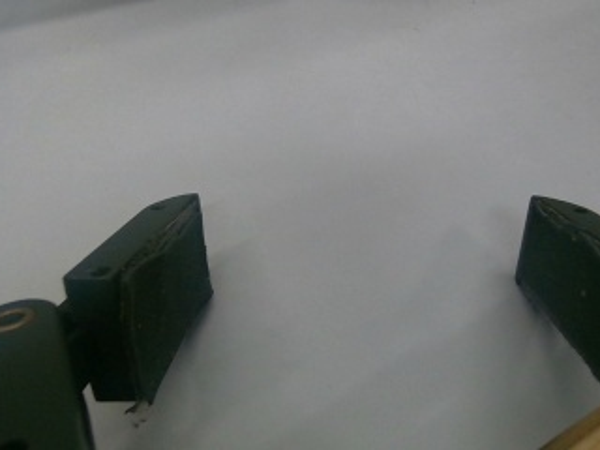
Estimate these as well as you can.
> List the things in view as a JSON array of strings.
["left black gripper finger", "right black gripper finger", "pale grey-white surface", "edge of a tan object"]
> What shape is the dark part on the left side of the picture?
A chunky block with an angled end
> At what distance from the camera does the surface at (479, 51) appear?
158 mm
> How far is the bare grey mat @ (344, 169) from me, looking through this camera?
126 mm
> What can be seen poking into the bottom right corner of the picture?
It is the edge of a tan, wood-coloured object, mostly out of view.
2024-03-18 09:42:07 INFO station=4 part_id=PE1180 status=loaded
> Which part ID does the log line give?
PE1180
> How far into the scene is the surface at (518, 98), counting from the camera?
142 mm
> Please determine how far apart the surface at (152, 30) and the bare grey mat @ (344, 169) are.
108 mm
